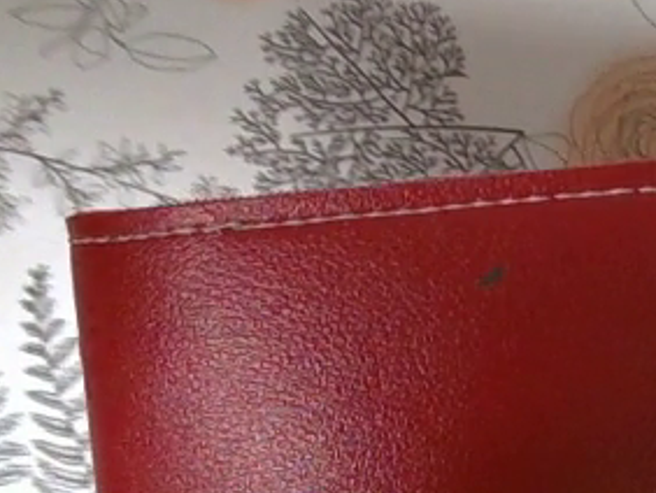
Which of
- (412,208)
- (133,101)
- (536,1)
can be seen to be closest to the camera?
(412,208)

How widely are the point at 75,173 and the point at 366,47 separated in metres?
0.071

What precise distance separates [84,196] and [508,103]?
0.097 metres

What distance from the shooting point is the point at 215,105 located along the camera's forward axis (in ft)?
0.690

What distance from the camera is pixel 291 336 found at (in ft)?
0.340

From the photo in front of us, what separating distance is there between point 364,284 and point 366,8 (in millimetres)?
117

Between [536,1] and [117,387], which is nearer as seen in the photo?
[117,387]

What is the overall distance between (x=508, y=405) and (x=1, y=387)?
0.149m

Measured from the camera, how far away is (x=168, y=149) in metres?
0.212

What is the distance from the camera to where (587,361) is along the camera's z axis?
9.7 centimetres

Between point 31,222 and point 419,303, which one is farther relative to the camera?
point 31,222

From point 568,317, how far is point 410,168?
0.336 feet

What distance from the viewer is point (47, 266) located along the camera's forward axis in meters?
0.216

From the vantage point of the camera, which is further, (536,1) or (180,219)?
(536,1)

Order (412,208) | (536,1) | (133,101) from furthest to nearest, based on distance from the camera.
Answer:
(133,101) > (536,1) > (412,208)

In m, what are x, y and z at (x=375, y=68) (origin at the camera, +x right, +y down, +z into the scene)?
(0.011, -0.039, 0.201)

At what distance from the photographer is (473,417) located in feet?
0.325

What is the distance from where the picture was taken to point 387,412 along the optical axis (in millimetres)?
101

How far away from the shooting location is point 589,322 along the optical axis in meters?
0.097

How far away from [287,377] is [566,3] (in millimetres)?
124

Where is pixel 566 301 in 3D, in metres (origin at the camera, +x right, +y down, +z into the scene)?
(0.026, 0.006, 0.097)

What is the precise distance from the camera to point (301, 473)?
10.3 cm

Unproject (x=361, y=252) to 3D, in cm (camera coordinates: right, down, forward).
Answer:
(0.4, 0.1, 10.2)
